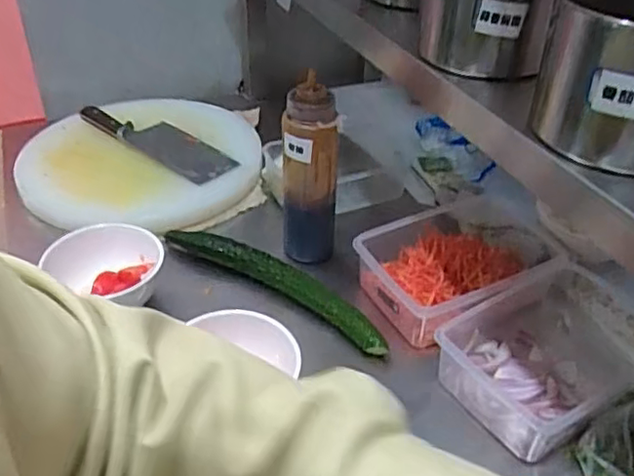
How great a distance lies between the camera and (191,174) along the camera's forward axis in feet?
3.137

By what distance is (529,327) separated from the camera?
75.4 cm

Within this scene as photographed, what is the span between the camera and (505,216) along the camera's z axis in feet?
2.827

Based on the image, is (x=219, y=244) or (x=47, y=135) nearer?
(x=219, y=244)

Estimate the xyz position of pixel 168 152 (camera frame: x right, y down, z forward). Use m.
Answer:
(-0.241, -0.138, 1.016)

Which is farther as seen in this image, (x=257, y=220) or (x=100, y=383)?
(x=257, y=220)

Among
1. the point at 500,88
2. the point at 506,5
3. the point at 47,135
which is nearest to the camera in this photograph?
the point at 506,5

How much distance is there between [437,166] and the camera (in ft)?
3.458

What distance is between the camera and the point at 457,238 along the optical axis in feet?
2.642

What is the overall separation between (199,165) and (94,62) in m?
0.647

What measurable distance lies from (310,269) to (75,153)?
1.514ft

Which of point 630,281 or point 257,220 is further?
point 257,220

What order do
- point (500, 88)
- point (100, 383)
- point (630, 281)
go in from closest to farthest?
point (100, 383) → point (500, 88) → point (630, 281)

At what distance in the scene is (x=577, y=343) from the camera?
0.735 metres

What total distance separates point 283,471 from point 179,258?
0.596 meters

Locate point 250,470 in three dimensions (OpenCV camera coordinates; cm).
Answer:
(-3.2, 11.0, 29.7)

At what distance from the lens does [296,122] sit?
0.721 metres

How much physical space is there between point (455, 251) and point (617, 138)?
33.4cm

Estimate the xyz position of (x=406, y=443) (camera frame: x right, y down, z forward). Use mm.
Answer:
(45, 103, 313)

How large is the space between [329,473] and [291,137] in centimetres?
49.2

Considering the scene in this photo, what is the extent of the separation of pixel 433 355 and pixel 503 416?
11.2 cm

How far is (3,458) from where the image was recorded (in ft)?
0.686

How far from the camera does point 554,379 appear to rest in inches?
26.57
